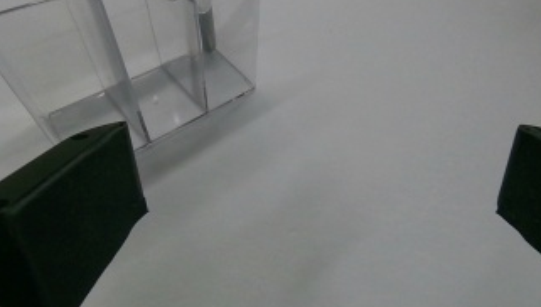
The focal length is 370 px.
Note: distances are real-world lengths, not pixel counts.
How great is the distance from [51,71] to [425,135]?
0.216m

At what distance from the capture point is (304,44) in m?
0.295

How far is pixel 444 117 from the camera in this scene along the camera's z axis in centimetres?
25.5

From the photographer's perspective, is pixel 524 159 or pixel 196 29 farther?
pixel 196 29

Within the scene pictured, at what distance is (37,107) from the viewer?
0.169 m

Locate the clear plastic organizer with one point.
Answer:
[123,61]

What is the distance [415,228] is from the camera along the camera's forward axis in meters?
0.203

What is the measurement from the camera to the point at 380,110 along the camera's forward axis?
25.6cm

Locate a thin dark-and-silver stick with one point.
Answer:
[203,14]

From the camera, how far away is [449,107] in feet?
0.856

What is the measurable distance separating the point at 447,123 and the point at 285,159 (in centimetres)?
12.1

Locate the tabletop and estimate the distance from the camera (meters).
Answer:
(381, 95), 0.265 meters

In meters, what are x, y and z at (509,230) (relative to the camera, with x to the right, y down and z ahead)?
(0.142, 0.045, 0.203)

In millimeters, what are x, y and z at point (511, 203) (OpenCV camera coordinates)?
(59, 12, 84)

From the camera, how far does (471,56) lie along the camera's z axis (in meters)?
0.297

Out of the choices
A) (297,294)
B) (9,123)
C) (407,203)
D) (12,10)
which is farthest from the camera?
(9,123)

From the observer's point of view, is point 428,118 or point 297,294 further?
point 428,118

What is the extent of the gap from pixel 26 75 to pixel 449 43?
30.0 cm

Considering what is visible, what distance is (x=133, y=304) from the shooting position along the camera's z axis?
0.569 ft

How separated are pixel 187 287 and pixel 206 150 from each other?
84 mm
